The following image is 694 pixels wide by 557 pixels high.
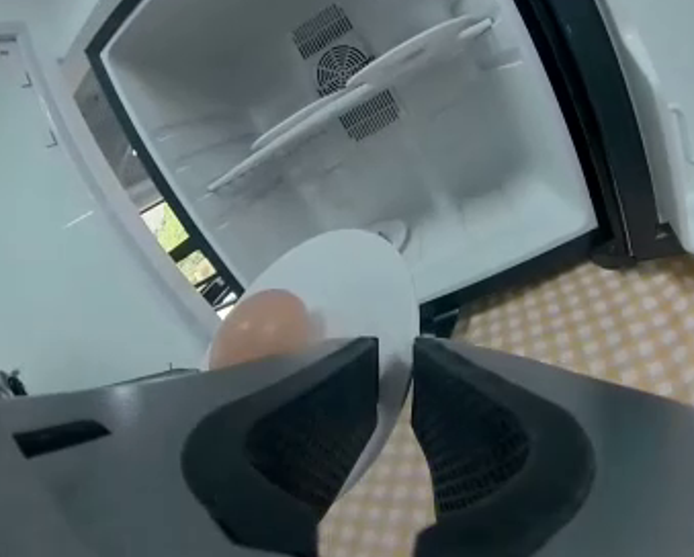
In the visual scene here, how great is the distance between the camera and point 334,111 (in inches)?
10.86

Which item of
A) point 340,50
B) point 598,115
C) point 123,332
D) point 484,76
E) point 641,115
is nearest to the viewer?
point 641,115

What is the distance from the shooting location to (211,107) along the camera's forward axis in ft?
1.247

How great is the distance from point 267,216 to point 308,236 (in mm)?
86

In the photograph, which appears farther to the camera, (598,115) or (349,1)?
(349,1)

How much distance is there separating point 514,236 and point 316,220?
0.330 meters

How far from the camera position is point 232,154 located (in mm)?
400

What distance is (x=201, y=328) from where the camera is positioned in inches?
60.81

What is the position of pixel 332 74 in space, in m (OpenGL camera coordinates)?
(-0.029, 0.287, -0.381)

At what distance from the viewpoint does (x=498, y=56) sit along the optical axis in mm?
221

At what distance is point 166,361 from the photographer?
139.1 centimetres

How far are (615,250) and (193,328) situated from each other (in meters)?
1.667

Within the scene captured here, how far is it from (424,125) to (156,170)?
1.174 ft

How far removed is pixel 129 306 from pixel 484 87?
5.147ft

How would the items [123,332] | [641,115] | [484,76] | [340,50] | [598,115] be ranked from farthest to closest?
[123,332]
[340,50]
[484,76]
[598,115]
[641,115]

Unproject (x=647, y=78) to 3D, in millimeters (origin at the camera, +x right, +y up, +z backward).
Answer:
(156, 93, -92)

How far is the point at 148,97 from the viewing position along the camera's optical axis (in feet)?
0.960

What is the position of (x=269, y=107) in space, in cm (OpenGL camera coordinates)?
(-13.1, 25.9, -43.4)

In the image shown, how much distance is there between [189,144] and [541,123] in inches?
15.50

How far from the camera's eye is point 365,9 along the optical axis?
1.046 ft

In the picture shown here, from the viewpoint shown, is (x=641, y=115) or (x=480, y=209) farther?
(x=480, y=209)

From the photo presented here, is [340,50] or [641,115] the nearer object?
[641,115]

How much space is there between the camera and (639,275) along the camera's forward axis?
218mm
